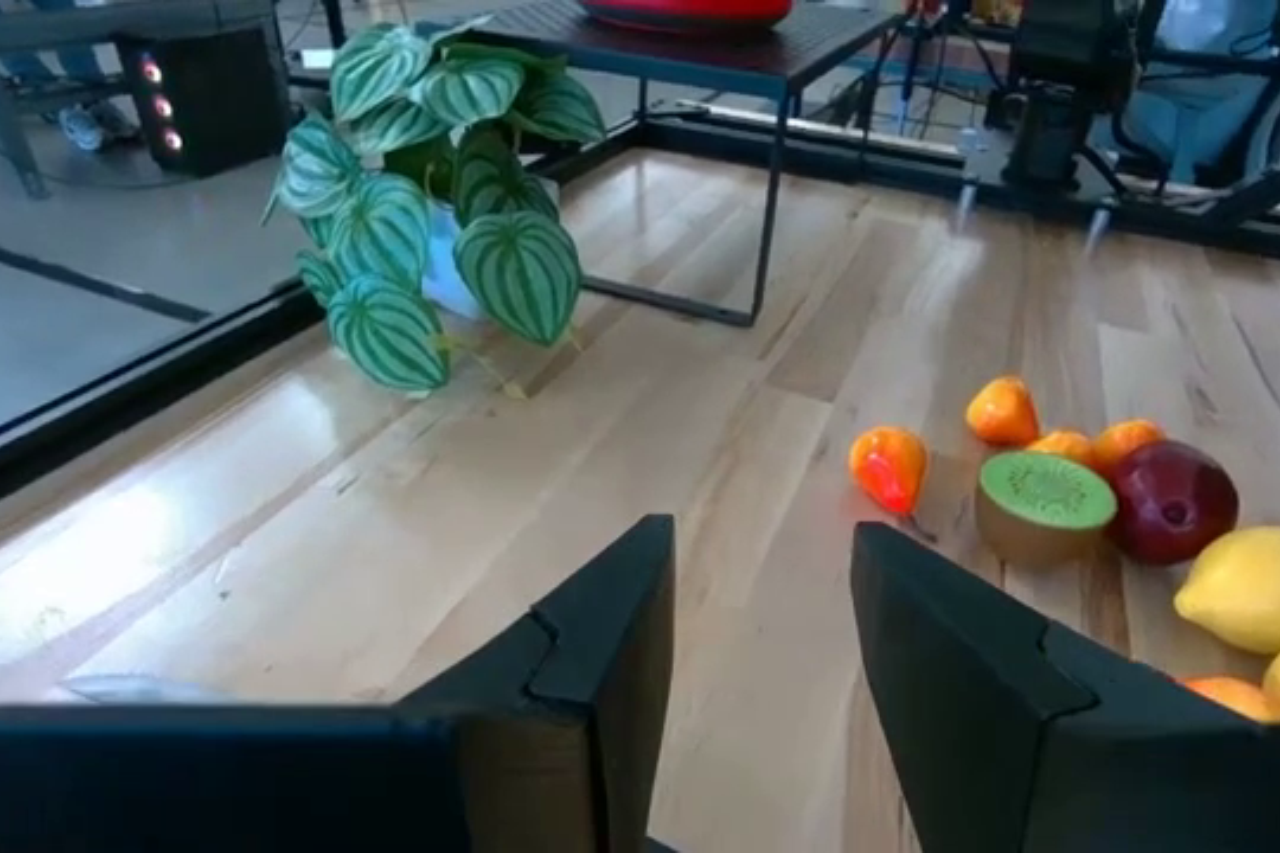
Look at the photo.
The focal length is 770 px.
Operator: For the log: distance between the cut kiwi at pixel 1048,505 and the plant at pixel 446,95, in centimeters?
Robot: 31.6 cm
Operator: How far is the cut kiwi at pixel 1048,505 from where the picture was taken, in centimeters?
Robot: 28.3 cm
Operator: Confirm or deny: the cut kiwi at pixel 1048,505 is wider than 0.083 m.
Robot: no
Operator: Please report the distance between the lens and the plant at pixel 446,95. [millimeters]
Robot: 355 mm
